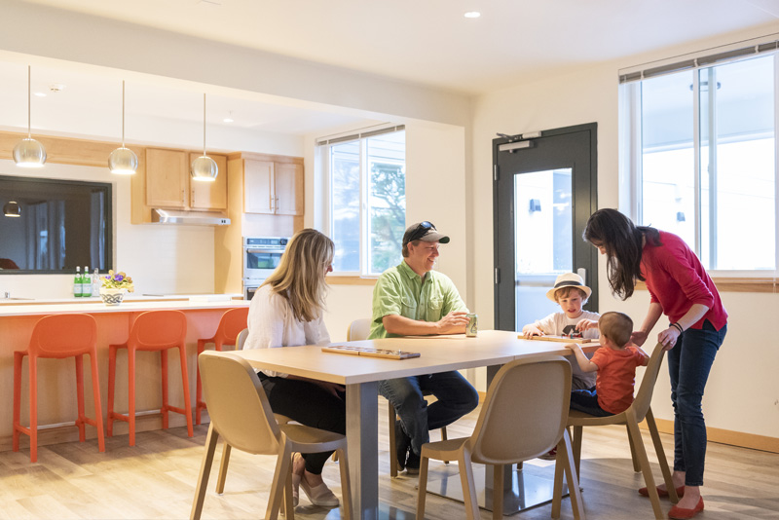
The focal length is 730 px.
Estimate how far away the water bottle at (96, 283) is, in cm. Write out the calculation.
Endpoints: (96, 267), (96, 296)
Physical size ≈ 28.8 cm
Size in the image = 296 - 267 = 29 px
Distance = focal length × physical size / size in the image = 730 × 28.8 / 29 = 725.0 cm
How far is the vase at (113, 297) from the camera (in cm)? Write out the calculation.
Endpoints: (99, 290), (126, 291)
Physical size ≈ 19.3 cm
Size in the image = √((126 - 99)² + (291 - 290)²) = 27 px
Distance = focal length × physical size / size in the image = 730 × 19.3 / 27 = 521.8 cm
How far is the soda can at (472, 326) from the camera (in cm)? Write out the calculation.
Endpoints: (472, 313), (471, 337)
Physical size ≈ 11.4 cm
Size in the image = √((472 - 471)² + (337 - 313)²) = 24 px
Distance = focal length × physical size / size in the image = 730 × 11.4 / 24 = 346.8 cm
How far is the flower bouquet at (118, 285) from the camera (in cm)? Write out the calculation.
Endpoints: (111, 269), (111, 305)
Physical size ≈ 25.3 cm
Size in the image = 305 - 269 = 36 px
Distance = focal length × physical size / size in the image = 730 × 25.3 / 36 = 513.0 cm
